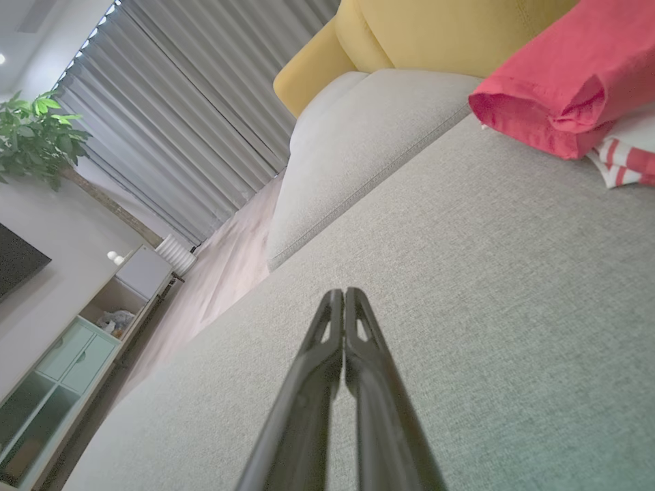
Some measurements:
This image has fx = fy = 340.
For my depth test, please say which of the point at <632, 384> and the point at <211, 307> is the farther object.
Answer: The point at <211, 307>.
Estimate how far the point at <35, 317> lies from the point at <560, 198> in the physical scene.
Answer: 2.98 m.
what depth is the point at <165, 339> at
Answer: 2.18 m.
What's the as-the-crow-flies distance from the point at <211, 307> to the point at <165, 339>?
Answer: 0.50 m.
Say how far the point at <632, 384> is from the point at <492, 227>.
Answer: 0.12 m.
Depth estimate for the point at <69, 33>, please.
Answer: 3.16 m.
Pick the farther one: the point at <560, 198> or the point at <35, 317>.
Answer: The point at <35, 317>.
